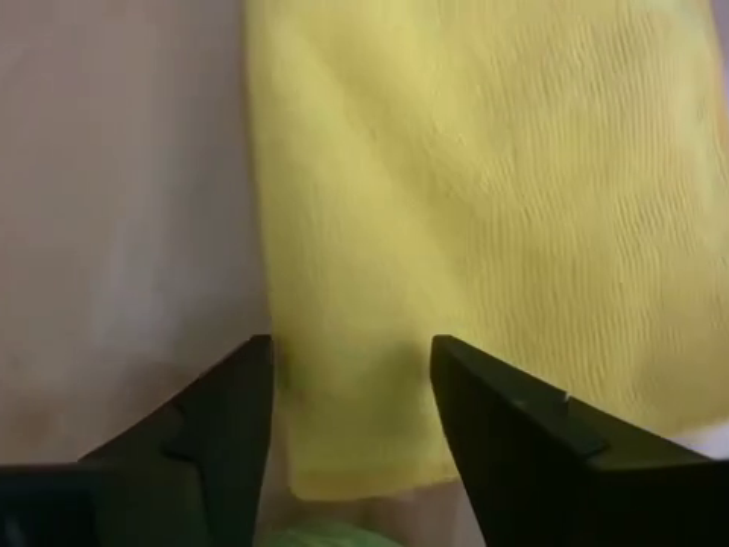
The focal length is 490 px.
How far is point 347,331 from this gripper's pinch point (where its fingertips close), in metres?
0.010

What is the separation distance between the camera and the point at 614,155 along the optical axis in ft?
0.469

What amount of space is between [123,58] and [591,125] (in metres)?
0.127

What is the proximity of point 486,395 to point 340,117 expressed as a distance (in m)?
0.075

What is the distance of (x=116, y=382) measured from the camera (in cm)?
11.2

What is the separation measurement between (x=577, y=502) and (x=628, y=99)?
124 mm

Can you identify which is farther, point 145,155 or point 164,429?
point 145,155

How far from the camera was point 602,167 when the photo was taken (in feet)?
0.464

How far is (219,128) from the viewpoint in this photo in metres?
0.126

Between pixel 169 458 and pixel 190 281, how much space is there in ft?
0.233

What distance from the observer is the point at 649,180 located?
0.145 metres

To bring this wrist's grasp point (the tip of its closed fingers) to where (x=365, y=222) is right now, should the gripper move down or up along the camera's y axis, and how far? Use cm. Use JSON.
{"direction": "up", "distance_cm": 3.1}

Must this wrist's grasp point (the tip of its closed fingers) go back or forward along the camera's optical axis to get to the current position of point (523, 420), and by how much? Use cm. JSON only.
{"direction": "back", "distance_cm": 3.5}

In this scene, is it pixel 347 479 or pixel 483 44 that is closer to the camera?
pixel 347 479

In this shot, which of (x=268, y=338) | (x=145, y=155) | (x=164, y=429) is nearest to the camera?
(x=164, y=429)

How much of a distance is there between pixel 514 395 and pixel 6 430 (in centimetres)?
10.8

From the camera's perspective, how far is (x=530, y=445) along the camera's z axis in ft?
0.240

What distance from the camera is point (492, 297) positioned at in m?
0.130

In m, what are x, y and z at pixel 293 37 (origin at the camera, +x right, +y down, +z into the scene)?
(-0.018, -0.059, 0.121)

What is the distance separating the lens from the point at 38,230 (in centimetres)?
11.1

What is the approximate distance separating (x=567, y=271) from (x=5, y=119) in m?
0.147

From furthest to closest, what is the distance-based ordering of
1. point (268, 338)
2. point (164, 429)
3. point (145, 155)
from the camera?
point (145, 155) > point (268, 338) > point (164, 429)

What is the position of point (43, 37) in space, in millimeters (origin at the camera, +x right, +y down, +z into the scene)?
(-81, -60, 116)

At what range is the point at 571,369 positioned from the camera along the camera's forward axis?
0.132m

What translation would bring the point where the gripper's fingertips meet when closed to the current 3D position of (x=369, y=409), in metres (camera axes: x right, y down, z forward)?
(0.001, 0.014, 0.008)

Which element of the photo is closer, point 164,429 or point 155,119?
point 164,429

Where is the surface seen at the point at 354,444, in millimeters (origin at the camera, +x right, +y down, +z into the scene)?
(-3, 41, 118)
